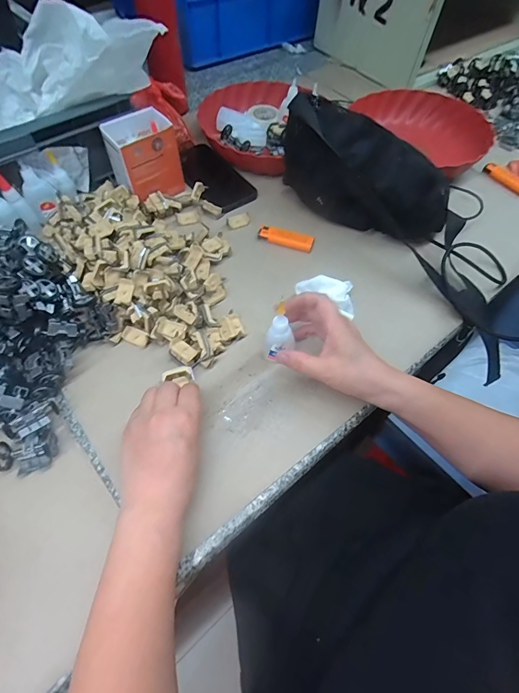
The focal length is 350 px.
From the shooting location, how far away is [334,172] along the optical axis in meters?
0.478

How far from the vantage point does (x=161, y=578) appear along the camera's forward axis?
0.250 meters

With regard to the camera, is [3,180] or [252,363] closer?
[252,363]

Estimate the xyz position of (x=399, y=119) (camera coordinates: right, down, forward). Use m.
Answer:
(0.274, -0.443, 0.688)

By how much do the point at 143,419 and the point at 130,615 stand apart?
136 millimetres

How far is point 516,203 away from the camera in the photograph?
58.8 centimetres

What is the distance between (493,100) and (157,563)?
3.373 feet

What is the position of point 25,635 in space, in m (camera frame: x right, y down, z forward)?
(-0.183, 0.225, 0.274)

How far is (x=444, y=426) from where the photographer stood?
340 mm

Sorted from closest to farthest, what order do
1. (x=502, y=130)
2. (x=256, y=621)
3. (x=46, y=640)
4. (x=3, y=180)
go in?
1. (x=46, y=640)
2. (x=256, y=621)
3. (x=3, y=180)
4. (x=502, y=130)

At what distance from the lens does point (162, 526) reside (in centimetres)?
26.6

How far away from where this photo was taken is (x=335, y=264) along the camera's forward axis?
516mm

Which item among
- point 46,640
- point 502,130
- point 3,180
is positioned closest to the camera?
point 46,640

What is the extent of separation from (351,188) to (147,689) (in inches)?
20.75

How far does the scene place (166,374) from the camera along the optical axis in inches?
14.94

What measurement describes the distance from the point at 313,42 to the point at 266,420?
104.2 centimetres

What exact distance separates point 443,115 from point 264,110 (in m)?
0.333

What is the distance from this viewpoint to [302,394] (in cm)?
39.1

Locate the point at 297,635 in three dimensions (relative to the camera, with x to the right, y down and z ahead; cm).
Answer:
(3.6, 27.6, 33.6)

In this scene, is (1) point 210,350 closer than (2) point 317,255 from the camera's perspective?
Yes

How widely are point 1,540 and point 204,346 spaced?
0.251 metres

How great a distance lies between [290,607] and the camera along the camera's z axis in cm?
35.7

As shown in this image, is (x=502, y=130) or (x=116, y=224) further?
(x=502, y=130)
